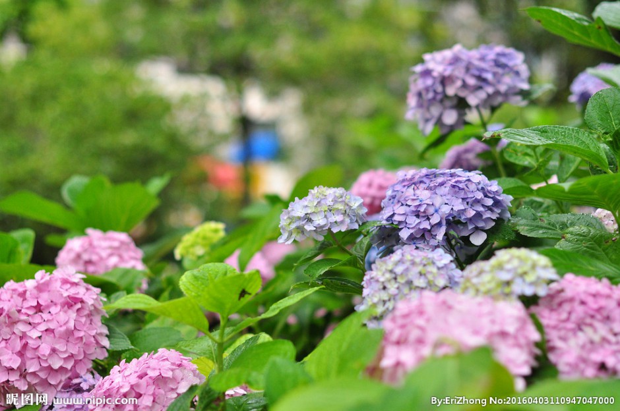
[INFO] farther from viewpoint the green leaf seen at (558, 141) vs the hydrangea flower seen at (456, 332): The green leaf.
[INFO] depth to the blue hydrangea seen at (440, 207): 113.4 centimetres.
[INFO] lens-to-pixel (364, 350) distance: 95.2 centimetres.
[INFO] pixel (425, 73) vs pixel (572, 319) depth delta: 52.9 centimetres.
